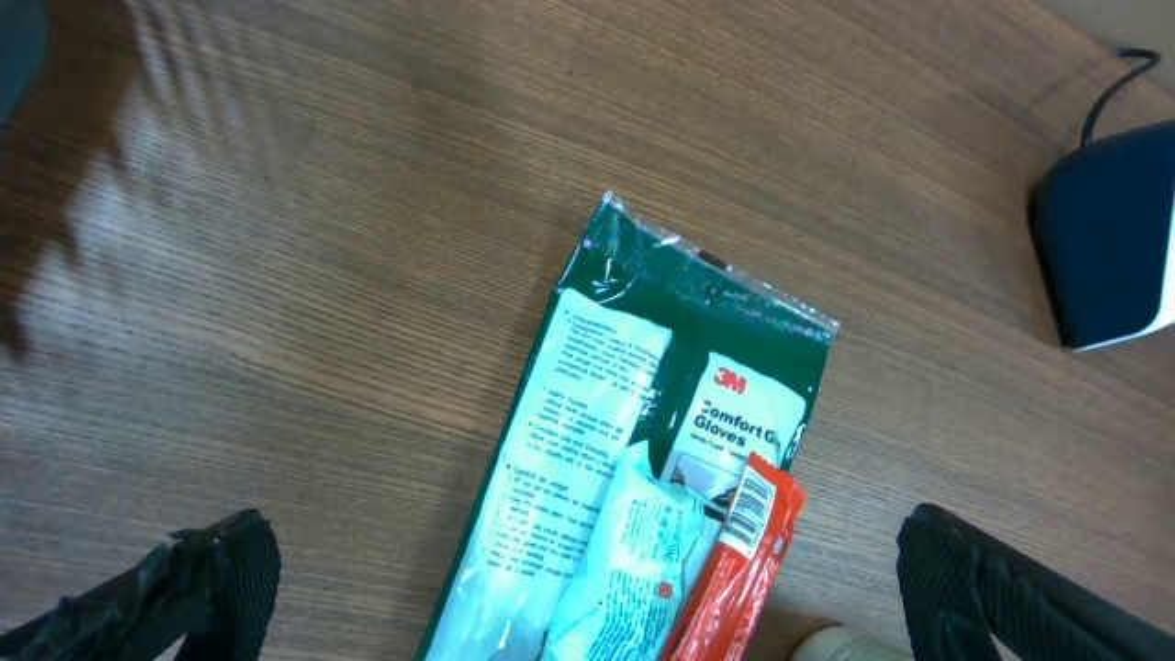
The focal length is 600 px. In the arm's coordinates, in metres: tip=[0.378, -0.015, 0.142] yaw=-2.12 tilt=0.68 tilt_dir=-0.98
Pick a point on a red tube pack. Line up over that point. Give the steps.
Red tube pack: at (731, 588)
Where the gripper would land: (464, 471)
Offset right in the picture ≈ 0.091 m
Offset up in the picture ≈ -0.040 m
Picture right, in the arm's axes = (cos(yaw), sin(yaw)) = (cos(-2.12), sin(-2.12)) = (-0.522, -0.853)
Picture up, in the arm's axes = (-sin(yaw), cos(yaw)) = (0.853, -0.522)
Move = offset right × picture right + offset up × picture up = 0.091 × (-0.522, -0.853) + (-0.040) × (0.853, -0.522) = (-0.082, -0.057) m
Goal = tip + move = (0.378, -0.015) + (-0.082, -0.057) = (0.296, -0.072) m
Distance to move = √((-0.082)² + (-0.057)²) = 0.100 m
Lined up already (within 0.02 m)? 0.100 ≥ 0.02, so no
